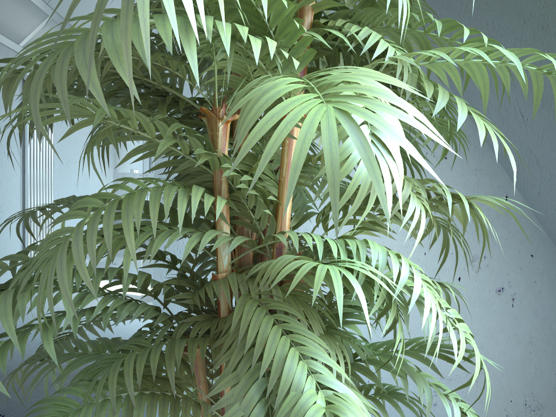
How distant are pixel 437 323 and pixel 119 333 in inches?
49.6

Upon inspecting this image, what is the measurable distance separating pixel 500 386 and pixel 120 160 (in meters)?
1.76

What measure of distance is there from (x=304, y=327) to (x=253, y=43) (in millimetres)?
371

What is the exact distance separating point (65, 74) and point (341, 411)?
0.44 meters

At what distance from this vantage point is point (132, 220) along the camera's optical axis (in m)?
0.61

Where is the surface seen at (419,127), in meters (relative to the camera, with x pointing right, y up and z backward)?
(0.09, 0.05, -0.32)

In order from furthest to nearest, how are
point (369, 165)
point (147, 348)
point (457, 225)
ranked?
point (457, 225) → point (147, 348) → point (369, 165)

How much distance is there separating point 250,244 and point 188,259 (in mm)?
121

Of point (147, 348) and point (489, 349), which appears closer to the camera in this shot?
point (147, 348)

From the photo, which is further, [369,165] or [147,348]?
[147,348]

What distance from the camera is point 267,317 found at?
25.4 inches

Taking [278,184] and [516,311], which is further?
[516,311]

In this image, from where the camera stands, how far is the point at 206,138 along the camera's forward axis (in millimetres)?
694

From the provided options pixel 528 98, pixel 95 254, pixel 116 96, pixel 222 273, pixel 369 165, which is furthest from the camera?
pixel 528 98

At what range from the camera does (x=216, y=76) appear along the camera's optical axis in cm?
71

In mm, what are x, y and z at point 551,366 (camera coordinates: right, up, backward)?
(1117, -646, -1964)

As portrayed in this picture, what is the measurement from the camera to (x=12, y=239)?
1.83m

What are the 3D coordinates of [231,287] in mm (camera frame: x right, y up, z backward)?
(-74, -125, -762)

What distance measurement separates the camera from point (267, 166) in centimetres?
83

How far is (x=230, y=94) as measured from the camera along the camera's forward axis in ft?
2.57

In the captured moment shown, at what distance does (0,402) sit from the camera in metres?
1.86

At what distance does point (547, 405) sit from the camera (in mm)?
1970

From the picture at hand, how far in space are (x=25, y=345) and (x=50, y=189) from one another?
1.37 m
